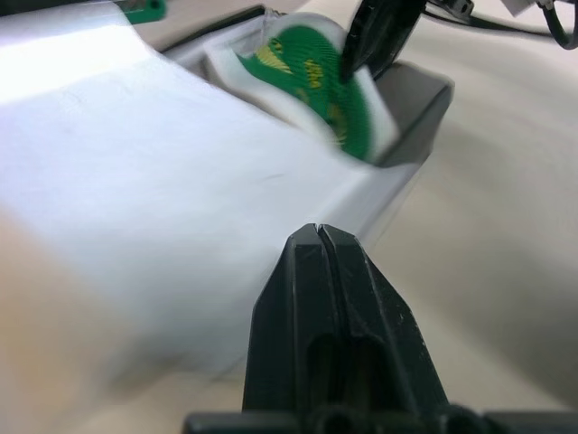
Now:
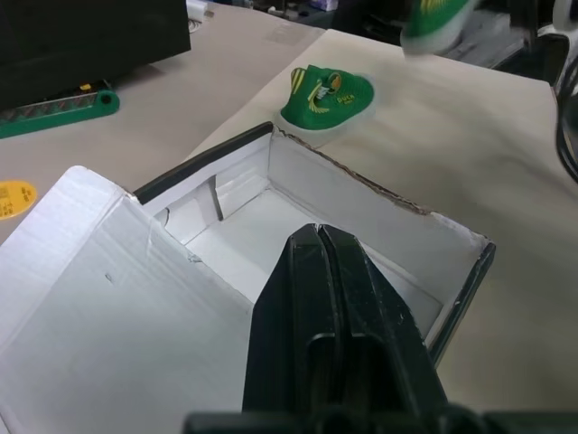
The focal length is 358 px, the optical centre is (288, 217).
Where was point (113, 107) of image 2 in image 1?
[160, 12]
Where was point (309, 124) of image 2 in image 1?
hidden
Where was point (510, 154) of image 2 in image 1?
[547, 81]
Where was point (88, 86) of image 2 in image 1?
out of view
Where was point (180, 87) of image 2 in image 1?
out of view
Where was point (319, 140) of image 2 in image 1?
hidden
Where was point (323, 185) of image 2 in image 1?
hidden
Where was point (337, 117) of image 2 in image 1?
hidden
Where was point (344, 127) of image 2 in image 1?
hidden
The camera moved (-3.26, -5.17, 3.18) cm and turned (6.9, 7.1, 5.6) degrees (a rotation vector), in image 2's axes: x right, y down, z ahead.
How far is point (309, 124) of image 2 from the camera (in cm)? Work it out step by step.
Match in image 1: hidden, so can't triangulate
Depth ≈ 36.0 cm
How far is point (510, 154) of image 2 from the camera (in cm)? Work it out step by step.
Match in image 1: (547, 81)
Lens distortion: small
Without the rotation = (547, 81) rotated by (-6.9, -7.1, -5.6) degrees = (466, 117)
Parallax in x = 466 − 510 = -44 px
Pixels from centre = 466 − 288 = 178 px
Depth = (focal length × move right − pixels from centre × move ahead) / parallax = (358 × (-3.26) − 178 × 3.18) / (-44) = (-1167.08 − 566.04) / (-44) = -1733.12 / (-44) = 39.4 cm
